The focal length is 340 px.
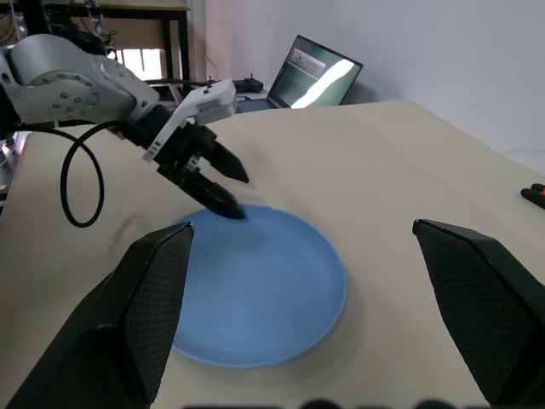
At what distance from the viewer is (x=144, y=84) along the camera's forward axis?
1.064ft

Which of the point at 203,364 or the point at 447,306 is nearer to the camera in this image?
the point at 447,306

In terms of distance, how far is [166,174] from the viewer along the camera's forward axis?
1.134ft

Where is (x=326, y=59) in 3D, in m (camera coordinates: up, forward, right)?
(0.393, 0.902, 0.158)

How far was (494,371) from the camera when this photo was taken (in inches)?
2.68

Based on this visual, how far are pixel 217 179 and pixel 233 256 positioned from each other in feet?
0.459

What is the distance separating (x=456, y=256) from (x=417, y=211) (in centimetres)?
38.0

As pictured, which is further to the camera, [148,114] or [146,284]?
[148,114]

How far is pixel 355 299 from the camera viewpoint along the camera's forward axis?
1.026 feet

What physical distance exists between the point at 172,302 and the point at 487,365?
0.072 metres

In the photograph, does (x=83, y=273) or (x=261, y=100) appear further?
(x=261, y=100)

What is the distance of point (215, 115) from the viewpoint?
32.2 cm

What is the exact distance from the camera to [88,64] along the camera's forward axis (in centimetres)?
27.9

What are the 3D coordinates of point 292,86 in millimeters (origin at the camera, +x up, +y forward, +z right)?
(350, 991, 72)

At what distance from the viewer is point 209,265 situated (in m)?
0.326

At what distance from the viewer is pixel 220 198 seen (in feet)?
1.151

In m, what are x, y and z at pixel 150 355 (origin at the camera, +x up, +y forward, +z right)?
(-0.032, 0.070, -0.025)

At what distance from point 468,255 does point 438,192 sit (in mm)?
445

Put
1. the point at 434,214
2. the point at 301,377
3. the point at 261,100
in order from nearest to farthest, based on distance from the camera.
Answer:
the point at 301,377
the point at 434,214
the point at 261,100

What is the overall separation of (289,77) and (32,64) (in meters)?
0.840

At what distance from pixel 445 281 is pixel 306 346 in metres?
0.199

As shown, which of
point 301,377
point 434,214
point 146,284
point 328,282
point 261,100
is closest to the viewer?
point 146,284

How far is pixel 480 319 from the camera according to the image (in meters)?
0.072
